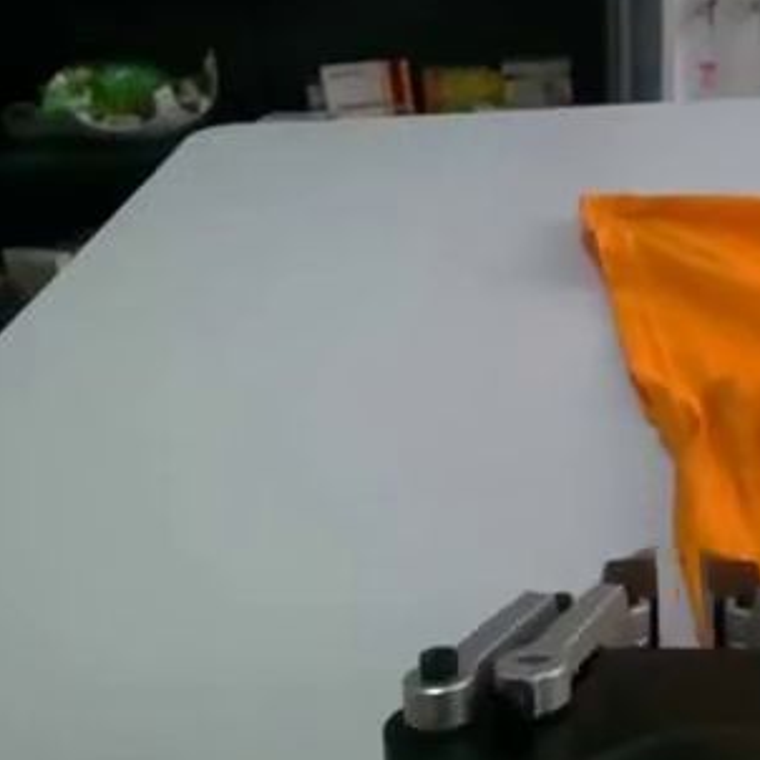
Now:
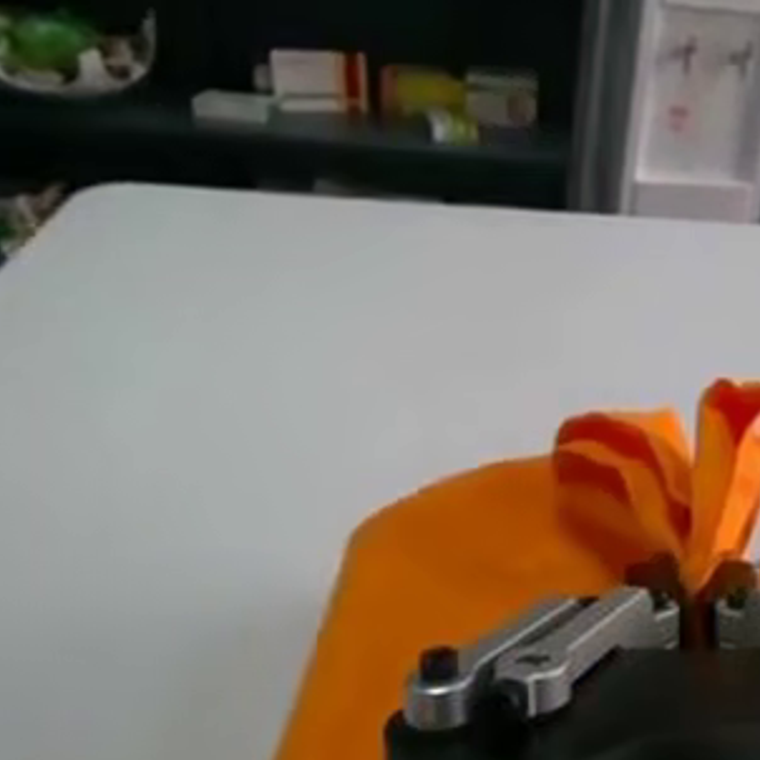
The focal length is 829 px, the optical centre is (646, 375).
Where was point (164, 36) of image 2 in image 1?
[224, 71]
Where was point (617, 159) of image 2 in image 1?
hidden
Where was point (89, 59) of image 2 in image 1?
[163, 95]
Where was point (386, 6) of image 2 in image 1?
[420, 12]
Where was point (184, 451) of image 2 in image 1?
[323, 280]
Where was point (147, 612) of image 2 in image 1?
[317, 374]
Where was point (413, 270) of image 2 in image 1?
[489, 155]
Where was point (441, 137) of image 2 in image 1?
hidden
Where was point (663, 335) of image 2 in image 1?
[719, 175]
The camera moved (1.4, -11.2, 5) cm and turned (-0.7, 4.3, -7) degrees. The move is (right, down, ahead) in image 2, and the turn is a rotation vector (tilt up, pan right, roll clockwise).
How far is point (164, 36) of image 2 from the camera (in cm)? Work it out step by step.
Match in image 1: (224, 71)
Lens distortion: small
Corrected for the turn = (224, 71) rotated by (0.7, -4.3, 7) degrees = (184, -9)
Parallax in y = -9 - 36 = -45 px
Pixels from centre = -9 - 375 = -384 px
Depth = (focal length × move down - pixels from centre × move ahead) / parallax = (829 × (-11.2) - (-384) × 5) / (-45) = (-9284.8 - (-1920)) / (-45) = -7364.8 / (-45) = 163.7 cm
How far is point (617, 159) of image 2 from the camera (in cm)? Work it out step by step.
Match in image 1: hidden, so can't triangulate
Depth by eye ≈ 160.2 cm
